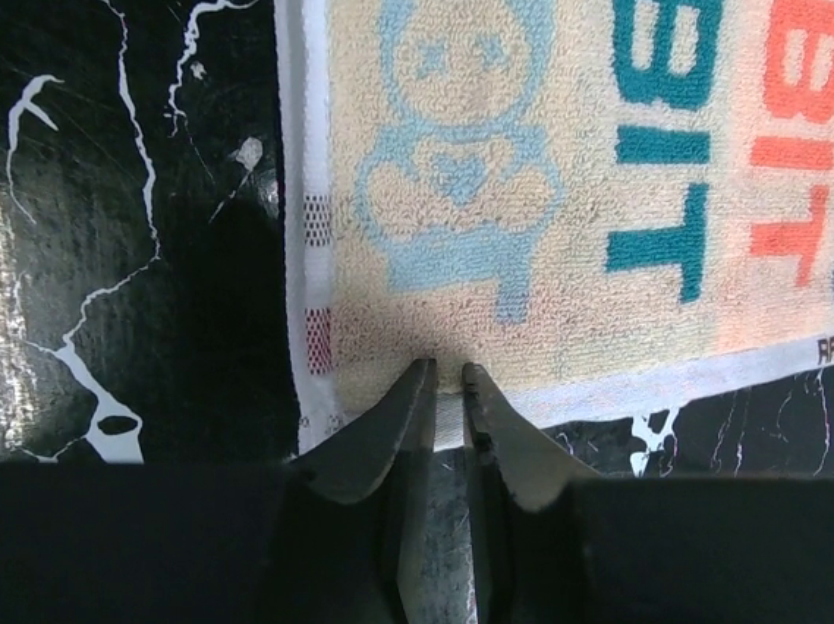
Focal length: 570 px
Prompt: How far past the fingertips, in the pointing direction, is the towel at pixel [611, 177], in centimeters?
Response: ~4.8 cm

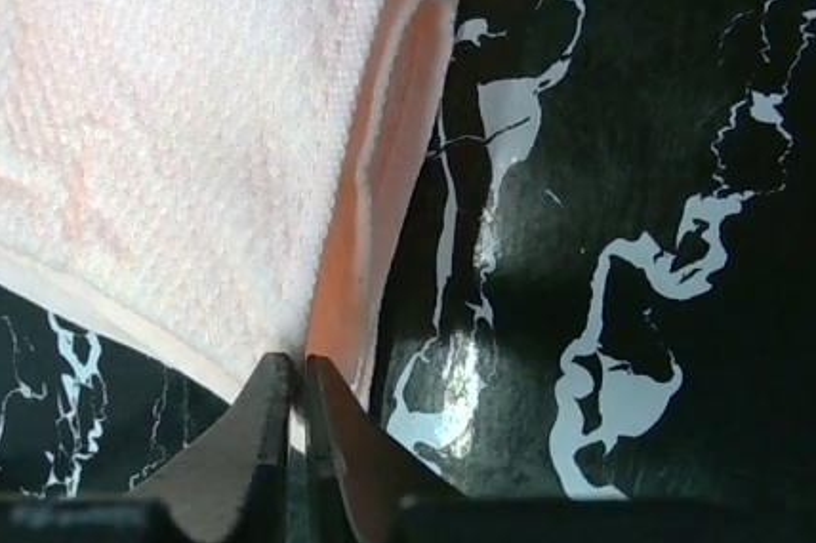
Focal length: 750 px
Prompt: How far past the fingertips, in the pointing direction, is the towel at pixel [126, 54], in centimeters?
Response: ~8.3 cm

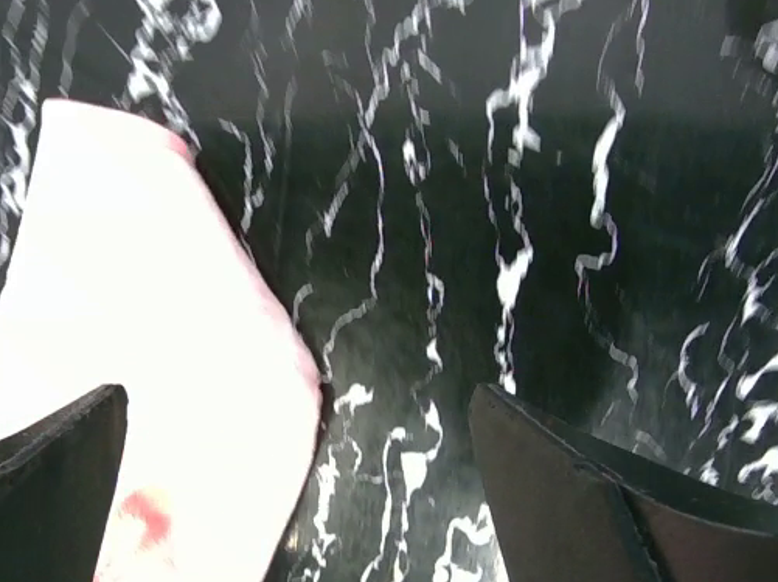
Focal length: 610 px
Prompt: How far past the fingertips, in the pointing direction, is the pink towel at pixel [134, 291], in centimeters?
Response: ~16.8 cm

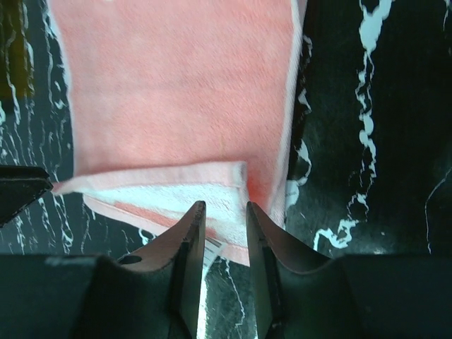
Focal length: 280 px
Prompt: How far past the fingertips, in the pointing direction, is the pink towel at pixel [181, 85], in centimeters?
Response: ~10.4 cm

